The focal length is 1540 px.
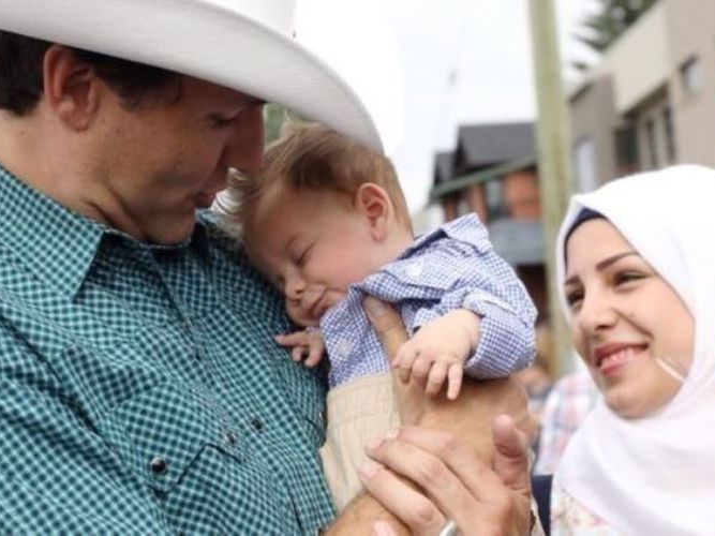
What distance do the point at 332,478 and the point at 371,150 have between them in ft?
2.46

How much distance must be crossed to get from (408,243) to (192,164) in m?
0.66

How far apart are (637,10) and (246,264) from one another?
5685 centimetres

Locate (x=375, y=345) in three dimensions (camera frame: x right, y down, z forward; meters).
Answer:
(0.03, 0.13, 2.62)

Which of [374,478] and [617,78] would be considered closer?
[374,478]

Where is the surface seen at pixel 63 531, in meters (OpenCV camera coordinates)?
(-0.37, 0.33, 1.92)

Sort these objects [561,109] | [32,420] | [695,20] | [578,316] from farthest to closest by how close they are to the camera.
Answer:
[695,20] → [561,109] → [578,316] → [32,420]

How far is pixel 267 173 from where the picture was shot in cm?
287

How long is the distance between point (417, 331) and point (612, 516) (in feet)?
3.82

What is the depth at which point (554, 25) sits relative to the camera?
12840 millimetres

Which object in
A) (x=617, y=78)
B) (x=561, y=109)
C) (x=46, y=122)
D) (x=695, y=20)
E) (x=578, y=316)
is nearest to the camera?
(x=46, y=122)

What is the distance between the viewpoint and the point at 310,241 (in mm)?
2813

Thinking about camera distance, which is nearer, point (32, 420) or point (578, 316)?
point (32, 420)

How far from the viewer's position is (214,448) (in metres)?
2.14

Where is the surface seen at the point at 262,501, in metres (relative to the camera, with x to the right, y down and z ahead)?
(-0.13, 0.33, 2.16)

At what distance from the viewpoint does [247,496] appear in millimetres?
2141

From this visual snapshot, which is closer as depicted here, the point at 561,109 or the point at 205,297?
the point at 205,297

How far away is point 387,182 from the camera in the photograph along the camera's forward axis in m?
2.89

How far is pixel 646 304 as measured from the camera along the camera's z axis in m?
3.35

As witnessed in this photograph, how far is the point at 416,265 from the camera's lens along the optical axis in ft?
8.57

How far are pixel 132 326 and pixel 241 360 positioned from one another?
244 millimetres

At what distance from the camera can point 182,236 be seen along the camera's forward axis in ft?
7.85

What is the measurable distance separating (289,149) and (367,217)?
19cm
